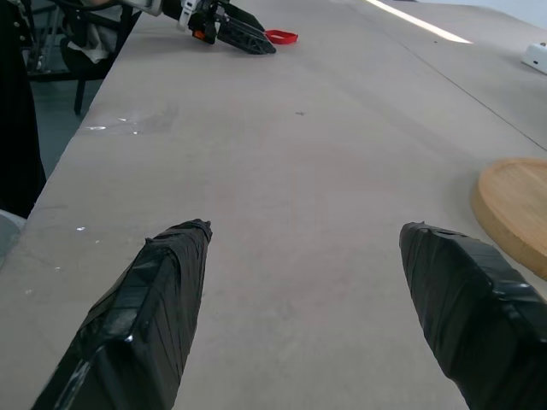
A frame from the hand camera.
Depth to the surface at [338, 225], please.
Around 8.2 inches
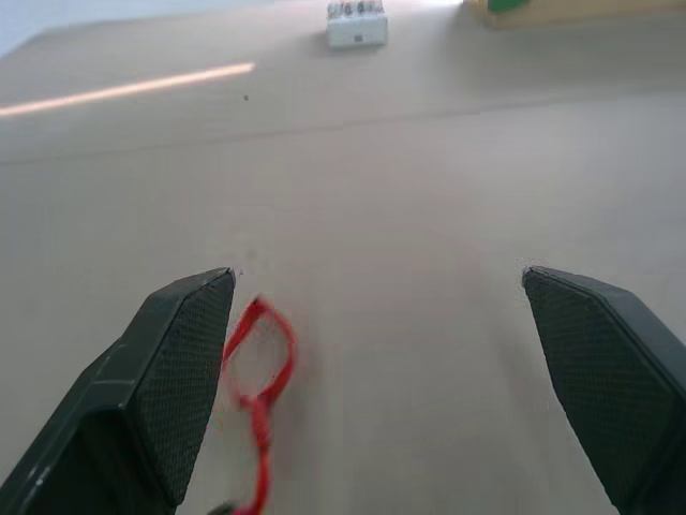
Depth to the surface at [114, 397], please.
Around 2.2 inches
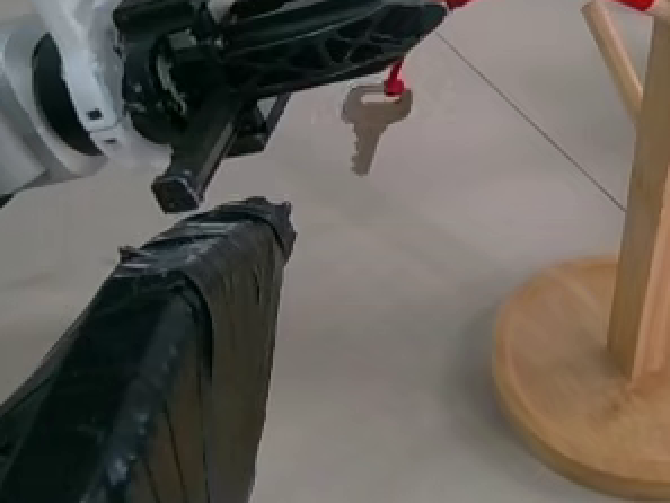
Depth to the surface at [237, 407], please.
Around 3.4 inches
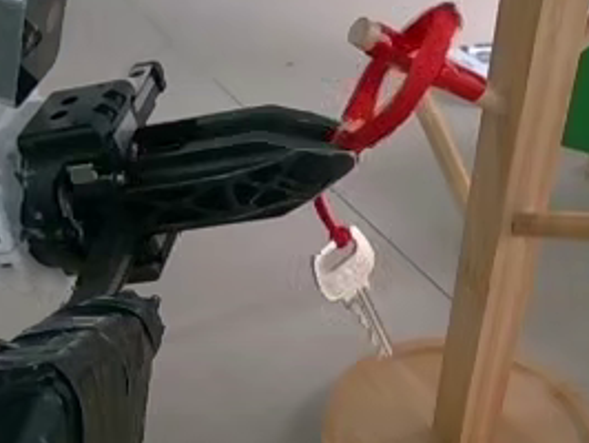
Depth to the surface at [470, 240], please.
Around 12.3 inches
